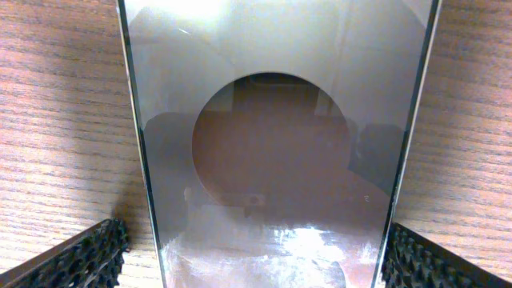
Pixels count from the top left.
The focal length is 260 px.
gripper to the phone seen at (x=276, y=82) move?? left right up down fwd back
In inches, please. right by 0.2in, then up by 2.2in, then forward by 0.1in
